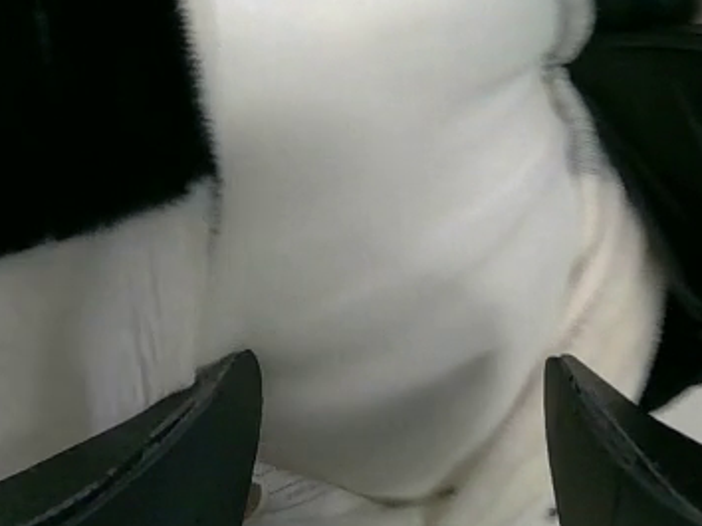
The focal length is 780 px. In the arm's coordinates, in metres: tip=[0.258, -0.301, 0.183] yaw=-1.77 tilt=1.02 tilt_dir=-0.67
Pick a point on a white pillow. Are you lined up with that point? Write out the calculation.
White pillow: at (377, 151)
Spot straight below the gripper: (361, 360)
Offset right in the image ≈ -0.003 m
Offset up in the image ≈ 0.041 m
Image right, in the arm's axes = (cos(yaw), sin(yaw)) = (cos(-1.77), sin(-1.77)) = (-0.198, -0.980)
Image up, in the arm's axes = (-sin(yaw), cos(yaw)) = (0.980, -0.198)
Move = offset right × image right + offset up × image up = -0.003 × (-0.198, -0.980) + 0.041 × (0.980, -0.198) = (0.041, -0.005) m
Target = tip + move = (0.258, -0.301) + (0.041, -0.005) = (0.299, -0.306) m
Distance to move = √(0.041² + (-0.005)²) = 0.041 m
Lined up (within 0.02 m)? 0.041 ≥ 0.02, so no
